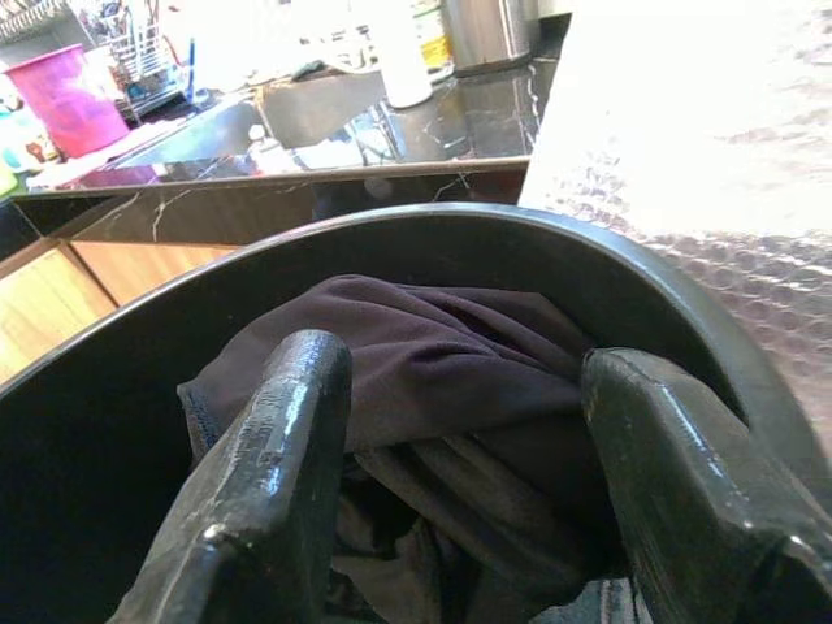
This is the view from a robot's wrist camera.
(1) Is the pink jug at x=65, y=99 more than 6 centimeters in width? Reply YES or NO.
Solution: YES
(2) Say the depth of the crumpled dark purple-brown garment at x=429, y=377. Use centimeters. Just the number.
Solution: 15
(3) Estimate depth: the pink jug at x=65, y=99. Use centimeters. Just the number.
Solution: 111
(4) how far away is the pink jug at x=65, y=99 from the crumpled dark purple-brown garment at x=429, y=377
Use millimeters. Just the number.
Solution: 1303
